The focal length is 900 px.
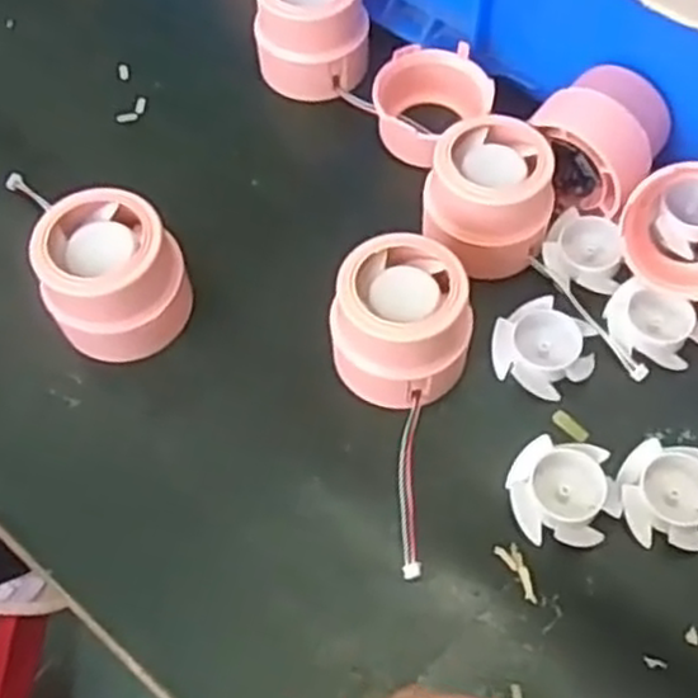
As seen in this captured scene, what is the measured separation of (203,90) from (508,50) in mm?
150

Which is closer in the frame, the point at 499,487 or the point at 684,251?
the point at 499,487

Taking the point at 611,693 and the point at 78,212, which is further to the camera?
the point at 78,212

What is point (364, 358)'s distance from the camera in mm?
335

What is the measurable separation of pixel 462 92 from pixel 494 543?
0.207m

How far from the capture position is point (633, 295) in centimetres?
36.6

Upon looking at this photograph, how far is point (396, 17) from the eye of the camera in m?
0.439

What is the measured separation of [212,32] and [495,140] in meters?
0.178

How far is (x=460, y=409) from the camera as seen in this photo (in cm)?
35.4

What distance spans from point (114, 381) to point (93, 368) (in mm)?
10

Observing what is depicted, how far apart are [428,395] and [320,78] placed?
0.171 meters

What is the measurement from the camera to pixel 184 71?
452 mm

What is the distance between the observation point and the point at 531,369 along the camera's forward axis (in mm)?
355

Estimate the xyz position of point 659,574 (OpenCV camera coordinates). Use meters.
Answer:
(0.112, 0.081, 0.321)

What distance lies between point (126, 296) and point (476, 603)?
17.1 centimetres

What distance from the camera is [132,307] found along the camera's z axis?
34.7 cm

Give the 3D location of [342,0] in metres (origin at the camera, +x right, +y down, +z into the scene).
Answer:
(-0.003, -0.160, 0.411)

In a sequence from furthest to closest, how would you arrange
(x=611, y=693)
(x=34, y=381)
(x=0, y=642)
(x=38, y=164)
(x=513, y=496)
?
1. (x=0, y=642)
2. (x=38, y=164)
3. (x=34, y=381)
4. (x=513, y=496)
5. (x=611, y=693)

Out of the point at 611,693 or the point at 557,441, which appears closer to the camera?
the point at 611,693

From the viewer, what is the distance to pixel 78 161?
0.420 metres

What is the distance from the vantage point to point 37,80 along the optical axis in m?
0.449

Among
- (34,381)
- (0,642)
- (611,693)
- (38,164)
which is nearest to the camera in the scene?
(611,693)

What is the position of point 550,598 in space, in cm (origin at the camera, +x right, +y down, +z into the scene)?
(7.1, 8.7, 31.5)
